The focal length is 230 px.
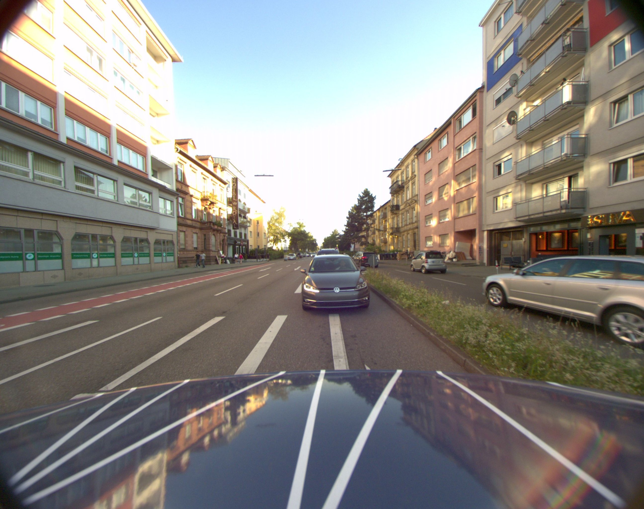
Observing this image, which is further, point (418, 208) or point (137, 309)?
point (418, 208)

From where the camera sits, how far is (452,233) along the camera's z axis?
24.9m

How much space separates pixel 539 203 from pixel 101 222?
28.5 m

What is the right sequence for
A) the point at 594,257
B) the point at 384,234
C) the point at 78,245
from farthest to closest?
the point at 384,234 → the point at 78,245 → the point at 594,257

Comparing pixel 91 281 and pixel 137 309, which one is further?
pixel 91 281

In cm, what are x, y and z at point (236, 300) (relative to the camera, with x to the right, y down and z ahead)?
(-321, 160, 835)

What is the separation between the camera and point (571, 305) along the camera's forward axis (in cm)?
420

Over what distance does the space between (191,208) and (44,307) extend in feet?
68.7

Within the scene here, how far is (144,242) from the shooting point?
2037 centimetres

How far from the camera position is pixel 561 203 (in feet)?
45.2

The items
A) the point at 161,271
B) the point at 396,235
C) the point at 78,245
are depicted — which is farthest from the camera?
the point at 396,235

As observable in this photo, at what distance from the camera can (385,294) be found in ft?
24.6

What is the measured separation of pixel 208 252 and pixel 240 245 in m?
13.8

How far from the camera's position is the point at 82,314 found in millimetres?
6961

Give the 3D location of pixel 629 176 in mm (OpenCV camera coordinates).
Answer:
(14163, -3704, 10449)

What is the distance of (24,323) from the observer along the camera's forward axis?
6202 mm

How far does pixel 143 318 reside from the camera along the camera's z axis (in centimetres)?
630

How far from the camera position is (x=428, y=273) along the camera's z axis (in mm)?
15299

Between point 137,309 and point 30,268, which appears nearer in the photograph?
point 137,309

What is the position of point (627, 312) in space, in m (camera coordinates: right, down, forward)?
(4.63, 0.84, 3.44)

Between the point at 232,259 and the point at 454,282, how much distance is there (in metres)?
29.8

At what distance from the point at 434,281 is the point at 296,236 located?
44712 mm

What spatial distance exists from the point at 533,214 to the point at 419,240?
1890cm
